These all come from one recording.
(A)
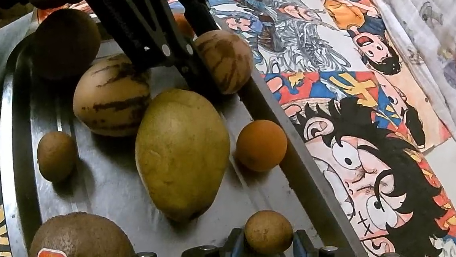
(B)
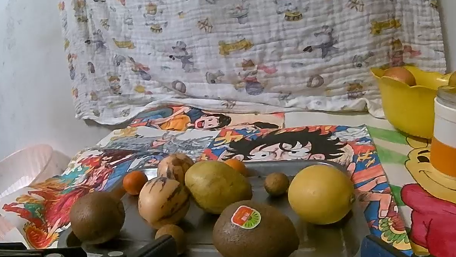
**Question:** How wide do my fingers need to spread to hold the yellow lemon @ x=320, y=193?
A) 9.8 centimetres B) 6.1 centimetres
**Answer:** B) 6.1 centimetres

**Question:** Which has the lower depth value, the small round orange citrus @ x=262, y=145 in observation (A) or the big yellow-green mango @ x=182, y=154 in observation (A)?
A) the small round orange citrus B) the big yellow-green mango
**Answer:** B) the big yellow-green mango

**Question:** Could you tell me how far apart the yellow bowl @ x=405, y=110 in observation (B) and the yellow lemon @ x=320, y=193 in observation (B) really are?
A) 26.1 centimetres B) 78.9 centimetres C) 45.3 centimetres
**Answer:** A) 26.1 centimetres

